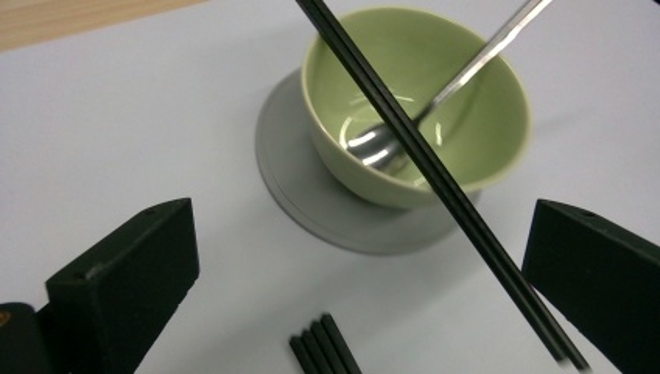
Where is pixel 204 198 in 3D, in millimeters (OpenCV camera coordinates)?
(-74, 7, 202)

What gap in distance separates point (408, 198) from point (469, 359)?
0.328 ft

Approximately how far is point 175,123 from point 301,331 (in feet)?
0.503

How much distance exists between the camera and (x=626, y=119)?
28.6cm

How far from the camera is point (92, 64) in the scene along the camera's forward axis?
235 millimetres

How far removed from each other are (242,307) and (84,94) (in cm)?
17.8

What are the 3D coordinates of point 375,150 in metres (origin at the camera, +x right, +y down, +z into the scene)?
(0.027, -0.021, 0.195)

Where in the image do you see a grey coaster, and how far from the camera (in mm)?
[288,170], 214 mm

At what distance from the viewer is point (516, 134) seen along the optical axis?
17.8 cm

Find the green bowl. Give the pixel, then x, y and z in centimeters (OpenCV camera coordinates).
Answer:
(343, 86), at (0.9, -6.4, 21.5)

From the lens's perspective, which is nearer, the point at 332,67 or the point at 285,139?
the point at 332,67

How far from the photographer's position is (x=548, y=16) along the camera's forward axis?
0.336 m

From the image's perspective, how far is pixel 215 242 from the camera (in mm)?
191

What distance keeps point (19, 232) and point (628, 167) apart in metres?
0.411

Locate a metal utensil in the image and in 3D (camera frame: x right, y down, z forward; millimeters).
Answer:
[374,147], at (27, -23, 195)

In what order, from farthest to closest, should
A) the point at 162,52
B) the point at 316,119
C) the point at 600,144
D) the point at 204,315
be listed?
the point at 600,144
the point at 162,52
the point at 204,315
the point at 316,119

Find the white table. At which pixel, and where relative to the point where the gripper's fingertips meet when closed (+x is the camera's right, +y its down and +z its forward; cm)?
[117, 117], offset (-14.9, -5.2, 10.6)

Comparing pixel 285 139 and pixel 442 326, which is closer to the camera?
pixel 442 326

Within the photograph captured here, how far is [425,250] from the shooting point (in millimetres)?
208

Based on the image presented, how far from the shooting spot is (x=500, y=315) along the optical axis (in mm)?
196

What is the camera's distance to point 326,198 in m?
0.208
